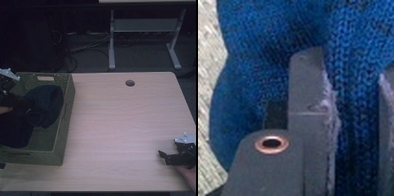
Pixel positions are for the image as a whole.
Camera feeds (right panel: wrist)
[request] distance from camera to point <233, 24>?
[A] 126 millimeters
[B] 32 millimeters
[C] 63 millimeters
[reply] [A] 126 millimeters
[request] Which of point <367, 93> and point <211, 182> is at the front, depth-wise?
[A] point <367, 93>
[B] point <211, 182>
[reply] [A] point <367, 93>
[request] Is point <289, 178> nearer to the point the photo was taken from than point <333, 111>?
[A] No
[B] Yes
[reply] [B] Yes
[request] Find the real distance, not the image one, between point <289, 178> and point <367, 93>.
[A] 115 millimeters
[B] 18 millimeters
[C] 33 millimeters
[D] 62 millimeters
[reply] [C] 33 millimeters
